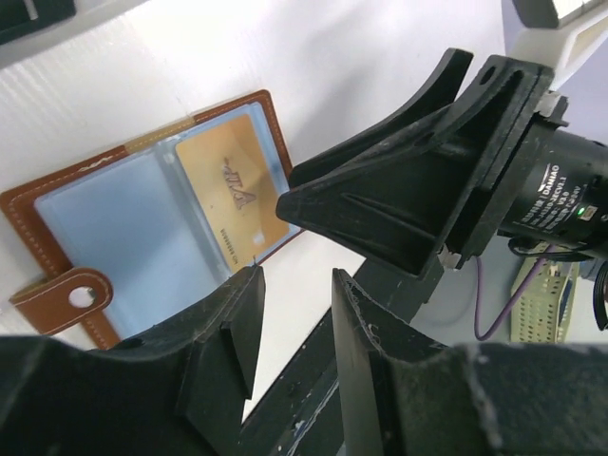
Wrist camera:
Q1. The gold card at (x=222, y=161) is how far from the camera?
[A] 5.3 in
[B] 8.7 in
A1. [B] 8.7 in

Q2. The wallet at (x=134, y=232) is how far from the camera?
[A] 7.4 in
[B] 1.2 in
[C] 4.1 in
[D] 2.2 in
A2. [A] 7.4 in

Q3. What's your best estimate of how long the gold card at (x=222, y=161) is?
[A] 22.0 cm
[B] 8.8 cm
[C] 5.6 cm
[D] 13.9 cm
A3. [B] 8.8 cm

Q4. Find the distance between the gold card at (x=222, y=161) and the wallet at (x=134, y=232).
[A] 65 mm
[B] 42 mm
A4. [A] 65 mm

